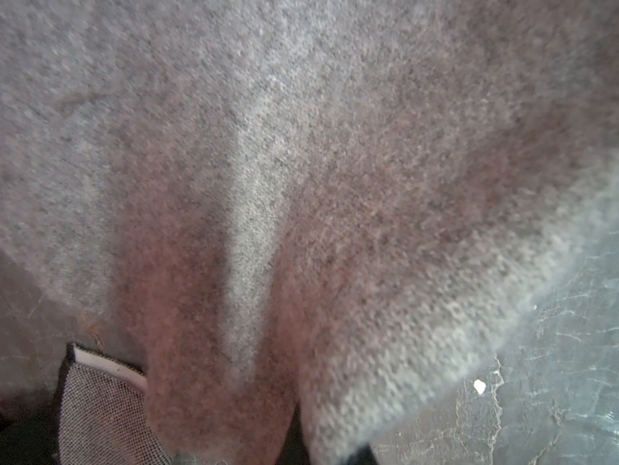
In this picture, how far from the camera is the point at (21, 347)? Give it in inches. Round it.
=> about 7 in
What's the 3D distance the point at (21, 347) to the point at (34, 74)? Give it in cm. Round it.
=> about 17 cm
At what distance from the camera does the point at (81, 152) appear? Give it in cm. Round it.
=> about 13 cm
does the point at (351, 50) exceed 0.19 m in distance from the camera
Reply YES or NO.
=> NO
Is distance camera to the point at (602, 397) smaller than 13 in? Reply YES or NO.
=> YES
